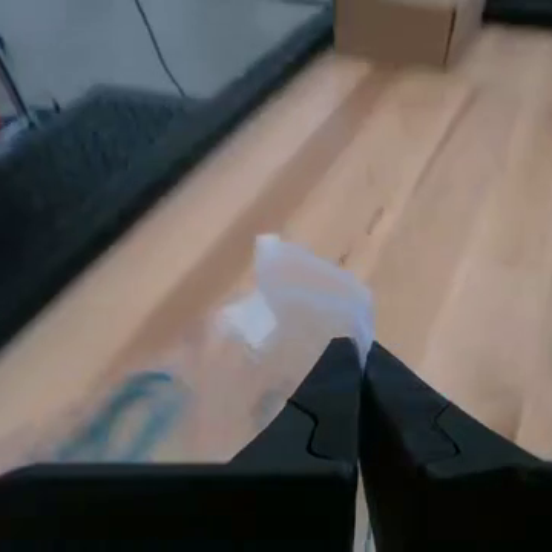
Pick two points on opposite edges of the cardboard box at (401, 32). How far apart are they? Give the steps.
Physical size ≈ 12.3 cm
Opposite edges: (336, 32), (476, 32)
Size in the image = 476 − 336 = 140 px
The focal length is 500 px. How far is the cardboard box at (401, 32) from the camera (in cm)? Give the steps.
Distance from the camera = focal length × physical size ÷ size in the image = 500 × 12.3 ÷ 140 = 43.9 cm
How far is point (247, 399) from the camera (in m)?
0.212
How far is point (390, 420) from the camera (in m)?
0.069
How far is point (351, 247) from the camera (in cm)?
27.4
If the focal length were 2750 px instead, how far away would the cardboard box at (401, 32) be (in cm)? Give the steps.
Distance from the camera = focal length × physical size ÷ size in the image = 2750 × 12.3 ÷ 140 = 241.6 cm
